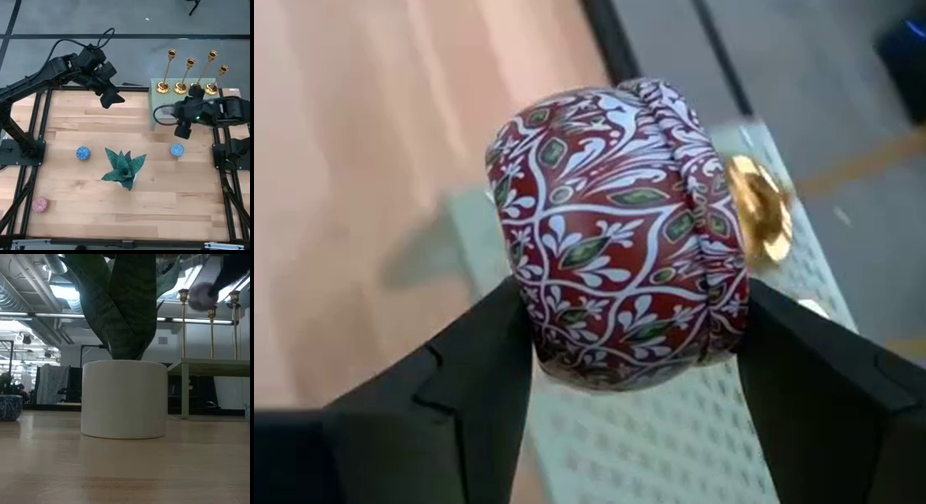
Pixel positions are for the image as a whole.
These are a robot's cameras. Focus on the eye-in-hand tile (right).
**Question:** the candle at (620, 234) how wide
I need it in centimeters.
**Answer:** 3.7 centimeters

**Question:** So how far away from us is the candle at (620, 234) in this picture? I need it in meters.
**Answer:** 0.085 meters

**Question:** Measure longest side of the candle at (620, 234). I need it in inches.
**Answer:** 2.1 inches

